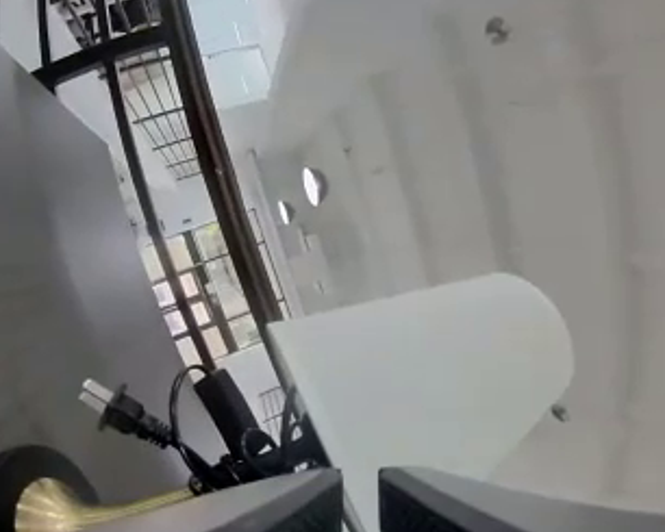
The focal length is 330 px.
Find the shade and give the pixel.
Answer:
(427, 372)

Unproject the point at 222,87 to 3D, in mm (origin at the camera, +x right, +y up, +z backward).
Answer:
(-1923, 3193, -5431)

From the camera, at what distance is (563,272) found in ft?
9.231

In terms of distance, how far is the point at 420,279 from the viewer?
524.2 centimetres

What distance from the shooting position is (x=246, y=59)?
18.015 feet

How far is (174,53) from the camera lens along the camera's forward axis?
2.684 ft

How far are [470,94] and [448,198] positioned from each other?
135.1cm

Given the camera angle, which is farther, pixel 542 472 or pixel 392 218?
pixel 392 218

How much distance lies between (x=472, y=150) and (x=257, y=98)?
13.020ft

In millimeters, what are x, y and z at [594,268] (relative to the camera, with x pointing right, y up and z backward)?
(2330, 44, -2474)

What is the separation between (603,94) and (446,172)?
214.8 centimetres

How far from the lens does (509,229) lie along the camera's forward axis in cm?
335.4

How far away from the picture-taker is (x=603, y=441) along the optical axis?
8.468 feet

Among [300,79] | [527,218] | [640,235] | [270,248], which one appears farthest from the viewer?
[270,248]

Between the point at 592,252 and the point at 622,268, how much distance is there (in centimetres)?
31.2

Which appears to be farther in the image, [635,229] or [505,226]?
[505,226]

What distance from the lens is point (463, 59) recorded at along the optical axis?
3.074 meters

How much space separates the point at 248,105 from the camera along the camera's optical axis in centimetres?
563.0
